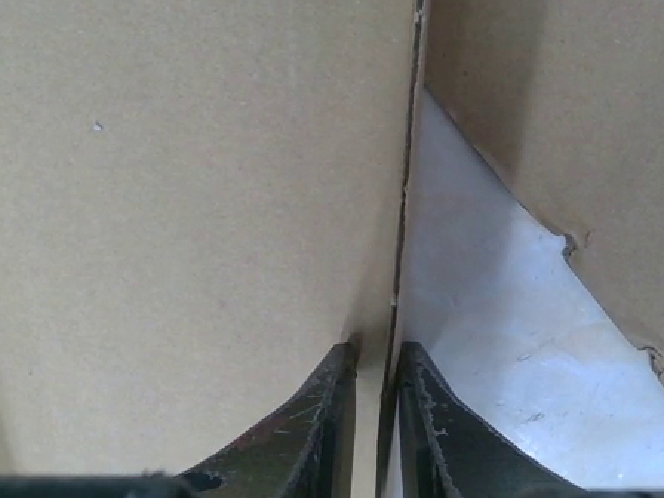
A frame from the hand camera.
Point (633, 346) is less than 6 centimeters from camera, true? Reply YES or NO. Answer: NO
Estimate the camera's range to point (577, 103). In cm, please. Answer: That's 11.7 centimeters.
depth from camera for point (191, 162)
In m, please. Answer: The depth is 0.143 meters.
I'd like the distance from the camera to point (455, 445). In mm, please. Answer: 85 millimeters, roughly.
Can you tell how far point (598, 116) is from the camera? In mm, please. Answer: About 117 millimeters.
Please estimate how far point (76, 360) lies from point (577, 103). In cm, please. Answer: Approximately 14.0 centimeters.
